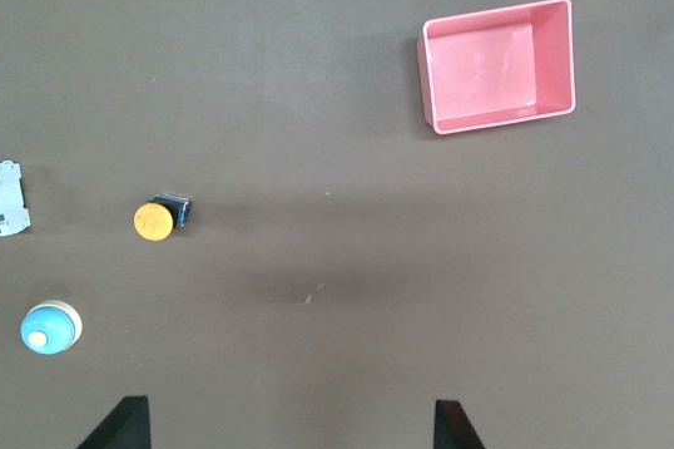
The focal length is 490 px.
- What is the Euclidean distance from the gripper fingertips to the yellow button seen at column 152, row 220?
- Looks like 38.2 cm.
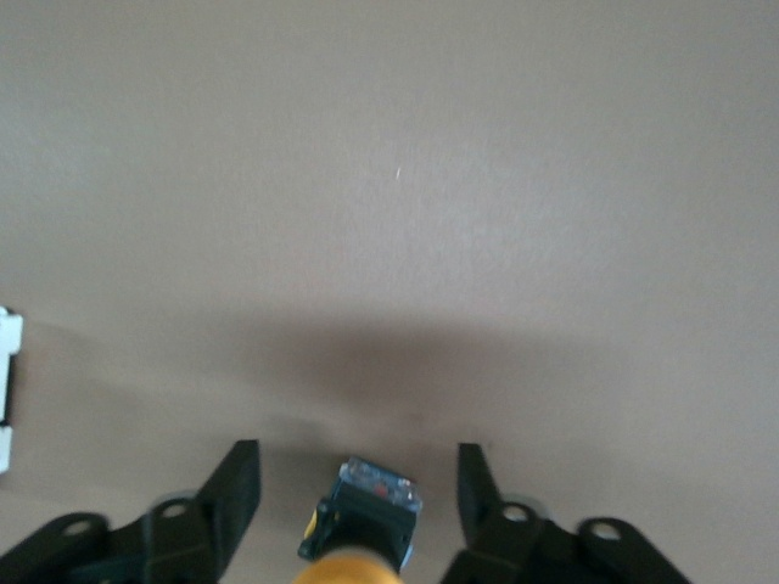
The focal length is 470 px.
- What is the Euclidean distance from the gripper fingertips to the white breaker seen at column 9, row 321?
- Looks like 17.4 cm.
